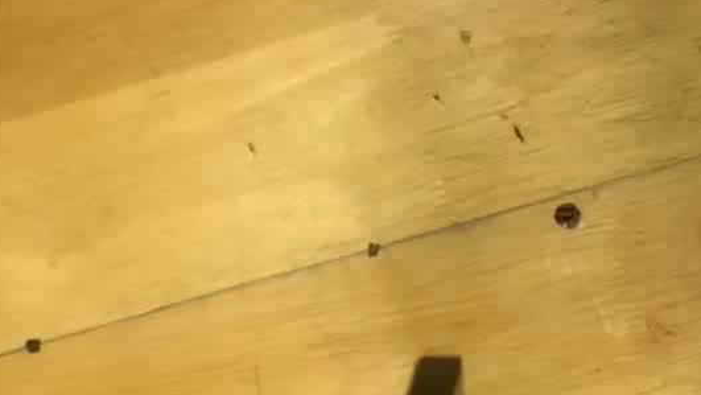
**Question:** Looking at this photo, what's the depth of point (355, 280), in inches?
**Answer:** 13.7 inches.

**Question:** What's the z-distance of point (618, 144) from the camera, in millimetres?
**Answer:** 325 millimetres.

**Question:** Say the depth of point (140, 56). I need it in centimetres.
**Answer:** 35.1 centimetres.

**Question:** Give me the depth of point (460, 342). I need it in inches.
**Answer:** 13.6 inches.

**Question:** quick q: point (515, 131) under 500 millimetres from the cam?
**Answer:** Yes.

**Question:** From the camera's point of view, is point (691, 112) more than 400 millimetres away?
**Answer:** No.

